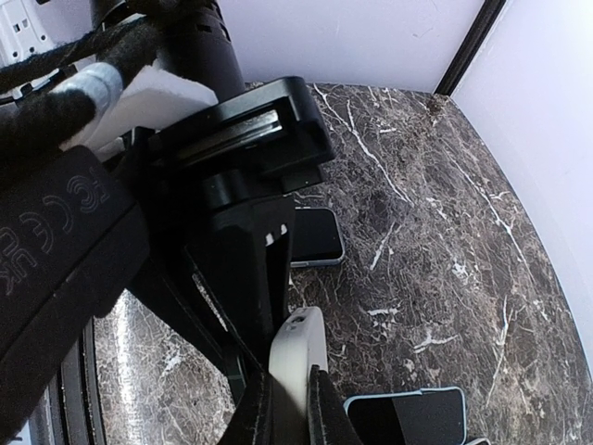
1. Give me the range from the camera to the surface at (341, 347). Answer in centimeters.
31.6 cm
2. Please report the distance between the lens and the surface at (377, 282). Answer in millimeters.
363 mm
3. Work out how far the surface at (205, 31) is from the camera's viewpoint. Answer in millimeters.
97 mm
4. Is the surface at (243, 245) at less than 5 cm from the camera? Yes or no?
No
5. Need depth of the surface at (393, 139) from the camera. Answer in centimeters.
50.5 cm
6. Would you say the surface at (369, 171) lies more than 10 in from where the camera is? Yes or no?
Yes
